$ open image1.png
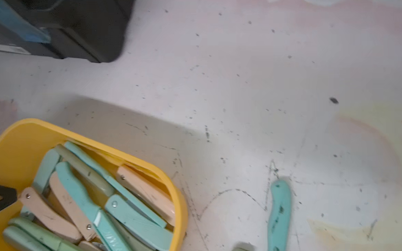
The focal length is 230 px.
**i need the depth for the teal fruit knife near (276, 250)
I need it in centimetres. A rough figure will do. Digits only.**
21

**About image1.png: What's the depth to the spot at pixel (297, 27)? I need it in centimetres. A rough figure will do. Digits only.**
29

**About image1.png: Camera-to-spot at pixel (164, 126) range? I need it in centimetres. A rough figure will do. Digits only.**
29

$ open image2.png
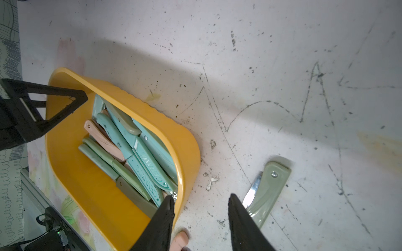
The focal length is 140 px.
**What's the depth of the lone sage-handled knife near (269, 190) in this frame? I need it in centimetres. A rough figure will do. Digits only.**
14

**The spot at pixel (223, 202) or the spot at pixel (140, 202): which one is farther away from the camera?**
spot at pixel (140, 202)

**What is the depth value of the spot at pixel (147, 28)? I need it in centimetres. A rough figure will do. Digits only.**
19

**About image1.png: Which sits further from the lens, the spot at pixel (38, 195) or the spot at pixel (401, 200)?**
spot at pixel (38, 195)

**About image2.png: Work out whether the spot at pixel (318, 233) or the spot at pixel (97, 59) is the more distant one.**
spot at pixel (97, 59)

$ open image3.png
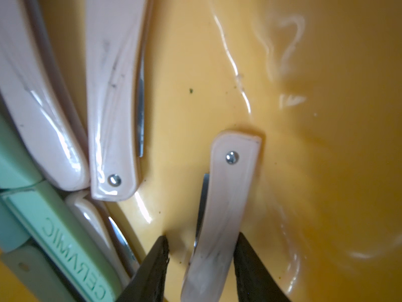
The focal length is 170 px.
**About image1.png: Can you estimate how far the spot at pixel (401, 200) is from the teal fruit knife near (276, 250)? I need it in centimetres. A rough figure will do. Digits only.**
12

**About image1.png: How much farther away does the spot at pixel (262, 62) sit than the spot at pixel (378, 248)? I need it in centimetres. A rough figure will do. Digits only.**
8

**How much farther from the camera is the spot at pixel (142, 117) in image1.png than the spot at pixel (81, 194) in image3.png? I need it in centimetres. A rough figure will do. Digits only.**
22

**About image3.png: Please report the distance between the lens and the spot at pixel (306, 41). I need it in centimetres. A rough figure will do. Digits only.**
7

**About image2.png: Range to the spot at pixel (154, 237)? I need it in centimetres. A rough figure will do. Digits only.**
6

